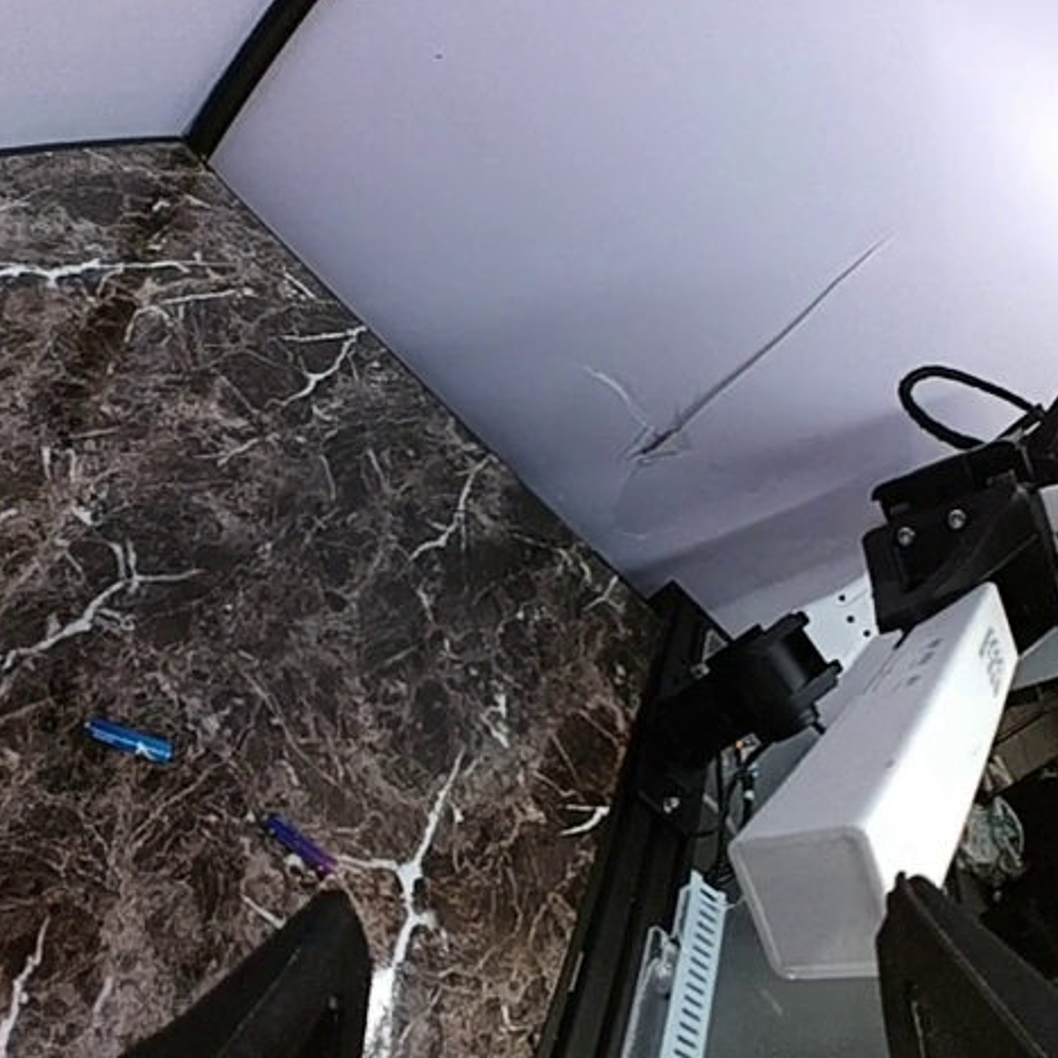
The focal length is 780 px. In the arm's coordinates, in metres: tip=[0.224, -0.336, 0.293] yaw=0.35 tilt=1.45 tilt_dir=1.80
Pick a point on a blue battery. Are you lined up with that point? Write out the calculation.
Blue battery: pixel (157, 751)
Going straight down, the gripper lands: below the image
Error right in the image ~ -0.040 m
Error up in the image ~ 0.152 m
Image right, in the arm's axes = (cos(yaw), sin(yaw)) = (cos(0.35), sin(0.35)) = (0.939, 0.343)
Image up, in the arm's axes = (-sin(yaw), cos(yaw)) = (-0.343, 0.939)
Move = error right * image right + error up * image up = -0.040 * (0.939, 0.343) + 0.152 * (-0.343, 0.939) = (-0.090, 0.129) m
Goal = tip + move = (0.224, -0.336) + (-0.090, 0.129) = (0.134, -0.207) m
Length of the move = sqrt((-0.090)**2 + 0.129**2) = 0.157 m
Lined up (within 0.02 m)? 0.157 >= 0.02, so no
